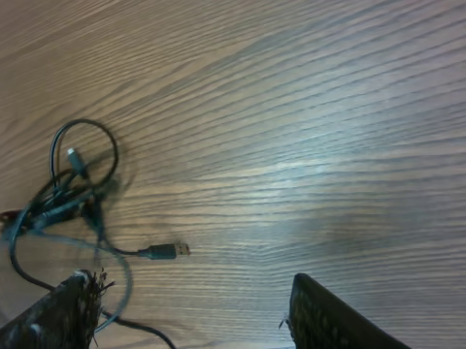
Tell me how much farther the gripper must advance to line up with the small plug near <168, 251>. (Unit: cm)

19.2

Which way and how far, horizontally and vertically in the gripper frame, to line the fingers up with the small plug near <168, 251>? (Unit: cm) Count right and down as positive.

(-3.3, 13.9)

